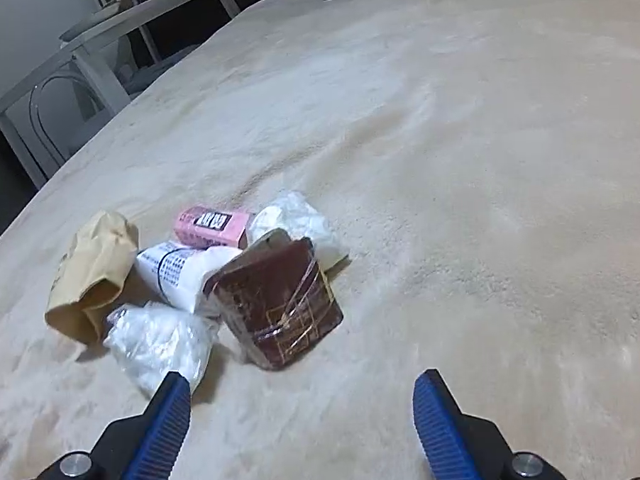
Checking the brown packet at pixel (274, 296) against the brown paper bag at pixel (96, 264), the farther from the camera turns out to be the brown paper bag.
A gripper closing on the brown packet at pixel (274, 296) needs an opening of about 0.054m.
The pink carton at pixel (203, 226) lies at roughly 0.285m from the camera.
distance from the brown packet at pixel (274, 296) to the brown paper bag at pixel (96, 264) is roughly 0.135m
